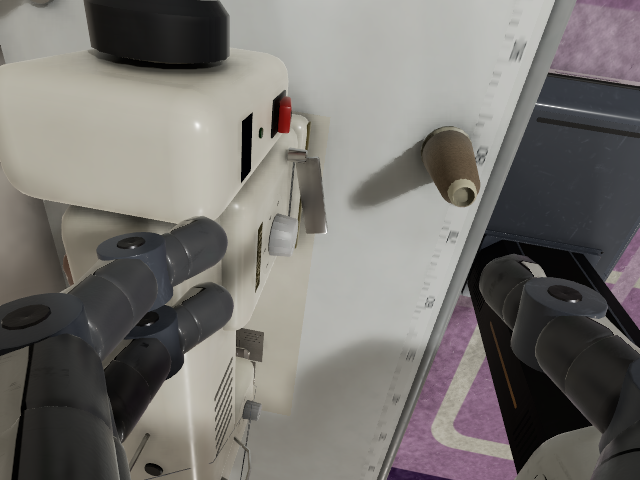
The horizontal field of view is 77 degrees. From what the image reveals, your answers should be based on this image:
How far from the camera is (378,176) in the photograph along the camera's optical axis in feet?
1.457

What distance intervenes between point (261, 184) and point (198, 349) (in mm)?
123

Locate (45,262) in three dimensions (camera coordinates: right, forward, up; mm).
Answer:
(-394, 578, -32)

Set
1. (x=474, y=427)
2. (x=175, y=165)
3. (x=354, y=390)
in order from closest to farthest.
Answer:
(x=175, y=165) < (x=354, y=390) < (x=474, y=427)

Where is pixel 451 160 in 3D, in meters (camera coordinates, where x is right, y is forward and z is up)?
(0.113, 0.347, 0.068)

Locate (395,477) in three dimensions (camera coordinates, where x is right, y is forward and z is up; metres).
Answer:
(0.387, 2.062, -1.217)

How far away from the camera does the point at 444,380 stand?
65.10 inches

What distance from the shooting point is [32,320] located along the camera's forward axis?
0.069 metres

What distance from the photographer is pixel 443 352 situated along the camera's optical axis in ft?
5.168

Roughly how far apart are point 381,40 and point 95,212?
0.292 meters

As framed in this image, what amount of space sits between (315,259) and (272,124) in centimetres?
25.5

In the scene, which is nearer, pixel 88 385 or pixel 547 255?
pixel 88 385

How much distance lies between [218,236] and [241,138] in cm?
11.4

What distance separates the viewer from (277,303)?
560 millimetres

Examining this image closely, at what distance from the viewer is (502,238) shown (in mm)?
988

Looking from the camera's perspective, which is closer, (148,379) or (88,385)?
(88,385)

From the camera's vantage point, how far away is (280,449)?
744 millimetres

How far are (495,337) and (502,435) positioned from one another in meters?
1.248

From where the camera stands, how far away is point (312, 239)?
1.634 ft

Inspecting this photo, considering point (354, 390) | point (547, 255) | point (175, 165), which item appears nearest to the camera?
point (175, 165)

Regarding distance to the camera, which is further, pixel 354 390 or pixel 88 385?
pixel 354 390

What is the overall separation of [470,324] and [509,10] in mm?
1306

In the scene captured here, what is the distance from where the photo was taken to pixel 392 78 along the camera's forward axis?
39.1 cm
